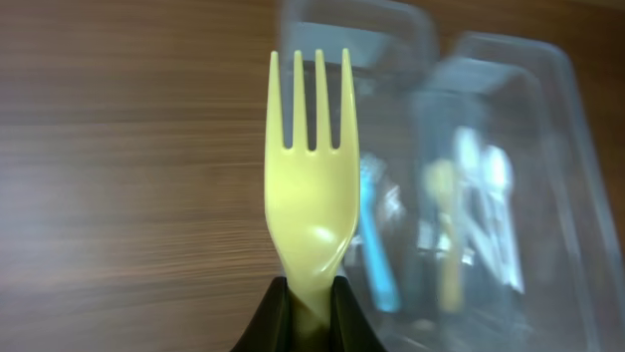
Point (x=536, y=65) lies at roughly thirty-four centimetres from the camera.
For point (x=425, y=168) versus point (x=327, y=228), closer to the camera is point (x=327, y=228).
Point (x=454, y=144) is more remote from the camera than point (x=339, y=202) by twenty-nine centimetres.
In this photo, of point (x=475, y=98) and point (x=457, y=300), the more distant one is point (x=475, y=98).
